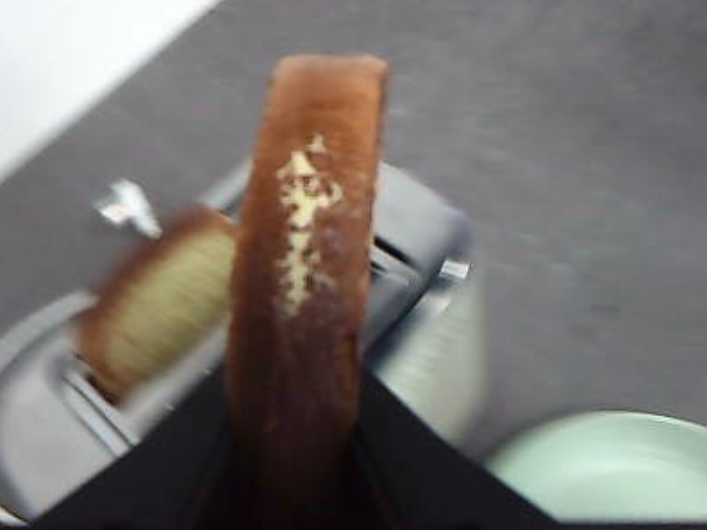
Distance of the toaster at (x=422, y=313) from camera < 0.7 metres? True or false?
True
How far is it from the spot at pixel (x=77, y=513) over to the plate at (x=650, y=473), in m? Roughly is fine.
0.48 metres
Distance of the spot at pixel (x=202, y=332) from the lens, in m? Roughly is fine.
0.42 metres
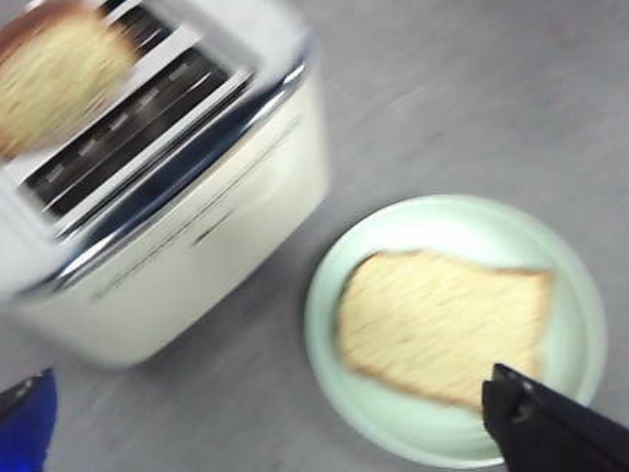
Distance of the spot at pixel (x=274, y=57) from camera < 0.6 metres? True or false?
True
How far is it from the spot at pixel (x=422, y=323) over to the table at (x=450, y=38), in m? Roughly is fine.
0.27 metres
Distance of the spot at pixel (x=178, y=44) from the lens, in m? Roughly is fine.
0.40 metres
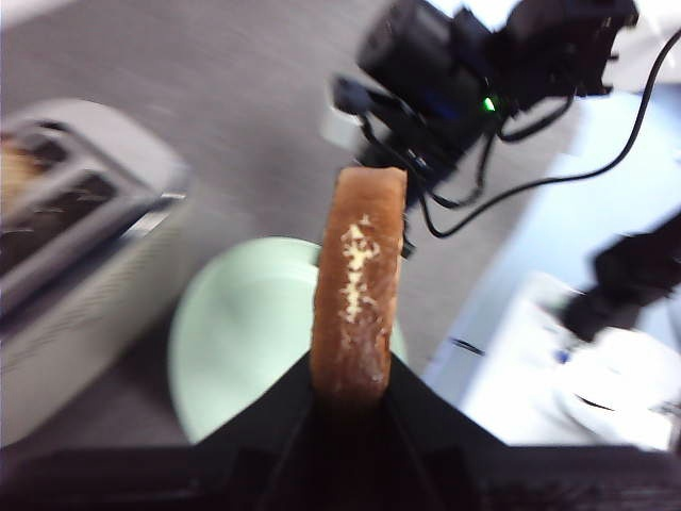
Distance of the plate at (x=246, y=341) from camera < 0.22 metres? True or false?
False
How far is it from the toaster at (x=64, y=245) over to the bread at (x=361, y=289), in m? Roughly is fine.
0.33 metres
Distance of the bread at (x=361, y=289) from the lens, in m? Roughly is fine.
0.09 metres
